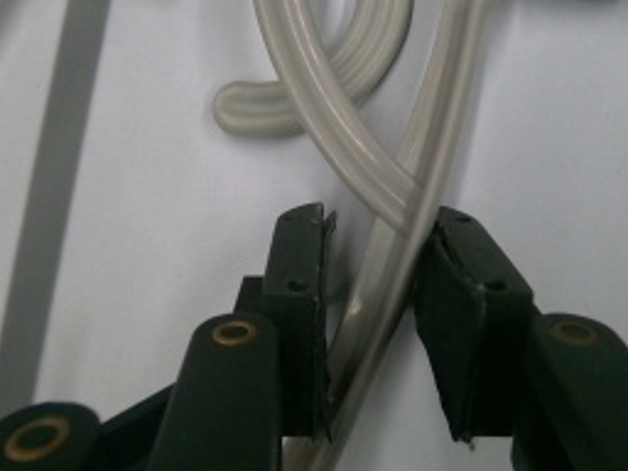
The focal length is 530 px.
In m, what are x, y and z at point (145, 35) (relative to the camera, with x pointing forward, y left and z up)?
(0.120, 0.038, 0.046)

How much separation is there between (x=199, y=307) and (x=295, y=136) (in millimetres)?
44

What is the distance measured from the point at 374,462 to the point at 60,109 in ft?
0.334

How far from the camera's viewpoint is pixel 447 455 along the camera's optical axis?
108 millimetres

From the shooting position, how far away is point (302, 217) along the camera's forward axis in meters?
0.091

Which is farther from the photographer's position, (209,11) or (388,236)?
(209,11)

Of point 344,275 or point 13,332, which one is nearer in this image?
point 344,275

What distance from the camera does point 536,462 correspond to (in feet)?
0.217

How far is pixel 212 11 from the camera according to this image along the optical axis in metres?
0.119

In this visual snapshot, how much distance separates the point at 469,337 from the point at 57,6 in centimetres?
11.6

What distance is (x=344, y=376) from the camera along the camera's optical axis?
3.55 inches

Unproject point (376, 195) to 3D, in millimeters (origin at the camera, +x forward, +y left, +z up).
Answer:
(84, -10, 6)

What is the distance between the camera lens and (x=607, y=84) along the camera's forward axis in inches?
4.35

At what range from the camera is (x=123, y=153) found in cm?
11.9

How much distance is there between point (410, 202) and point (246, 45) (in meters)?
0.058

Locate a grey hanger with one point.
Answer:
[386, 280]

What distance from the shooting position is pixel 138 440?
64mm

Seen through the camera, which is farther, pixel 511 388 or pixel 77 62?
pixel 77 62
